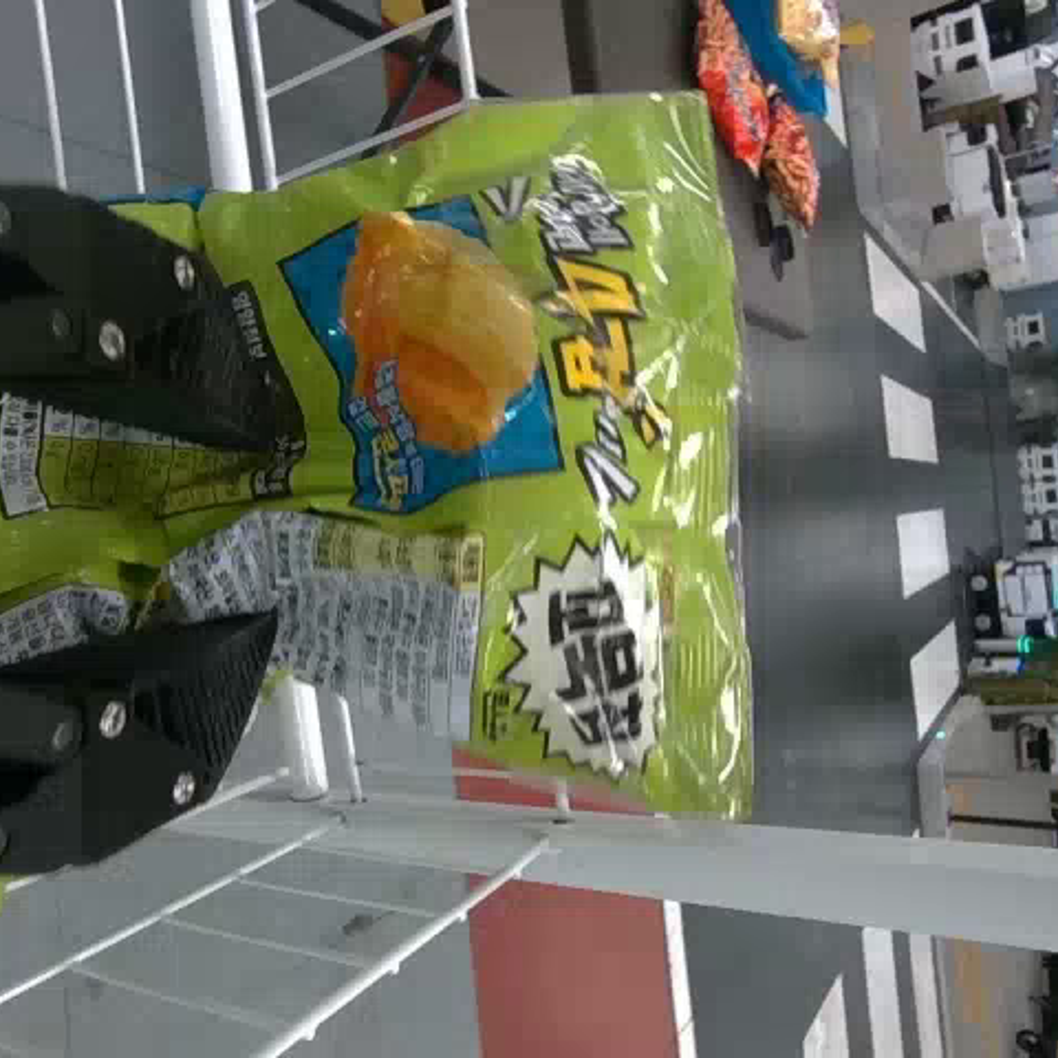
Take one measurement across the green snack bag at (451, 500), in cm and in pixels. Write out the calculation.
Physical size ≈ 12.9 cm
Endpoints: (441, 128), (458, 738)
Apparent size = √((458 − 441)² + (738 − 128)²) = 610 px
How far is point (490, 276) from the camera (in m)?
0.16
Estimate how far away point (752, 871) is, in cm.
19.7
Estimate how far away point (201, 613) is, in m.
0.18
